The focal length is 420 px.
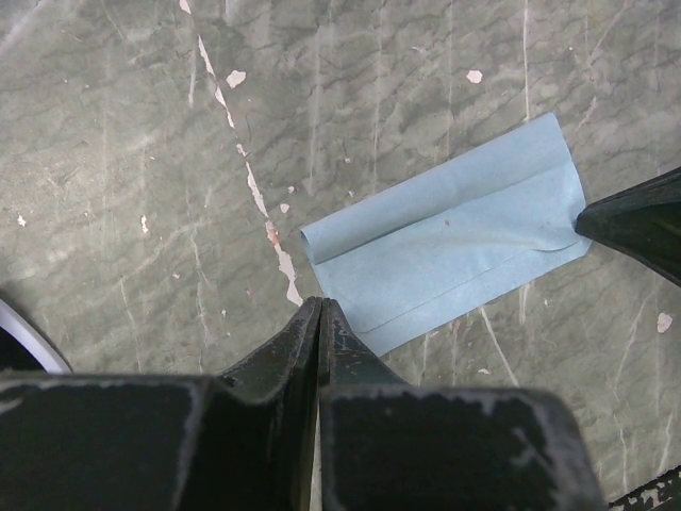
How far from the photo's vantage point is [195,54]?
0.179 meters

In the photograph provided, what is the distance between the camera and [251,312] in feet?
0.594

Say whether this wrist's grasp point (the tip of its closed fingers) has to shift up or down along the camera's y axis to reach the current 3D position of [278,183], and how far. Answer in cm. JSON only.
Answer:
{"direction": "up", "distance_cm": 5.2}

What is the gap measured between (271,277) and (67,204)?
0.291ft

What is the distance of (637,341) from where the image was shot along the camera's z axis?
0.696 feet

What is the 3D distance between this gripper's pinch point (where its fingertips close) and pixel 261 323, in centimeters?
4.9

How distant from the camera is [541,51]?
206mm

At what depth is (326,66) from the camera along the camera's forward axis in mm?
188

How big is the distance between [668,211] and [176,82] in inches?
8.15

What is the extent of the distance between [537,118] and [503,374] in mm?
126

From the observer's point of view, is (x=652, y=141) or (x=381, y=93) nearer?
(x=381, y=93)

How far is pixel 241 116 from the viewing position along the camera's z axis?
18.2 cm

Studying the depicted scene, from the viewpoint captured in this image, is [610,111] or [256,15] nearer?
[256,15]

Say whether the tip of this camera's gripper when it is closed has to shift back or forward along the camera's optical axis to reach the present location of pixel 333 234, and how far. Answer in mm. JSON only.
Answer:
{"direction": "forward", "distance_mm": 32}

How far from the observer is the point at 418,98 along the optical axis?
0.195 meters

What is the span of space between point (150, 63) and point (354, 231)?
0.371 feet

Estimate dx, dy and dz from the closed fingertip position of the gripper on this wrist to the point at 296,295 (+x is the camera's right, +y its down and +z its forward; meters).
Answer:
(-0.020, -0.002, 0.035)

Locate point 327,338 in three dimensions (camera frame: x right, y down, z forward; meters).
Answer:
(-0.003, 0.020, 0.104)

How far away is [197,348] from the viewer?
0.177 meters

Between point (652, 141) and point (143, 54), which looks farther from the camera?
point (652, 141)

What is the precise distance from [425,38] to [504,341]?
0.489 feet

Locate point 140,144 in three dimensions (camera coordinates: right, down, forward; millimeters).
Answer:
(-84, -48, 175)

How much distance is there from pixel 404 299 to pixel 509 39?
0.451 feet

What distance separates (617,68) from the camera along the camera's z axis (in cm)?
21.3

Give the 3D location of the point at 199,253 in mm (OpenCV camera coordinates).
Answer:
(-60, -2, 178)
